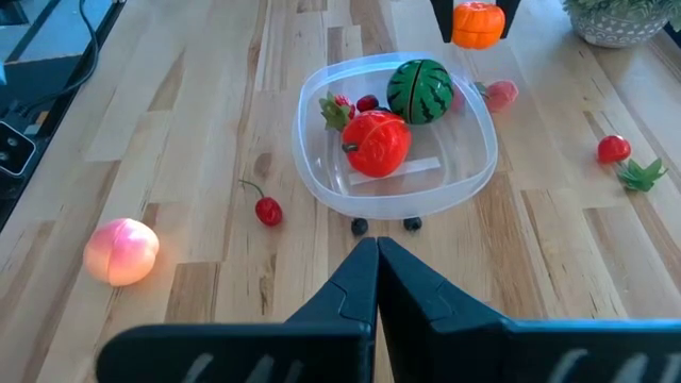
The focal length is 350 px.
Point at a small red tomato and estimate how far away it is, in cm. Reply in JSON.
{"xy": [613, 149], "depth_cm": 31.6}
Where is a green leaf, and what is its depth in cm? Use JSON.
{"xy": [638, 171], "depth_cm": 31.1}
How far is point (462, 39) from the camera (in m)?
0.331
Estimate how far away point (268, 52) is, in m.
0.452
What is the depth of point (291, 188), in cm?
33.3
